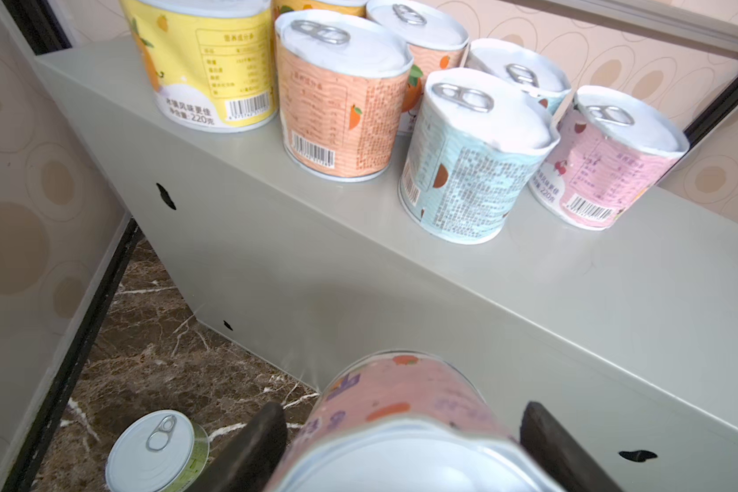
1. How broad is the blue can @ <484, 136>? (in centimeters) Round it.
Approx. 6 cm
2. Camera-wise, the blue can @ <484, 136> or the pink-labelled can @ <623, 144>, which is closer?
The blue can
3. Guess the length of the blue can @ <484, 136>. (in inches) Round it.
Approx. 4 in
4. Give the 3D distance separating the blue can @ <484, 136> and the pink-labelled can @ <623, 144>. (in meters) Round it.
Approx. 0.10 m
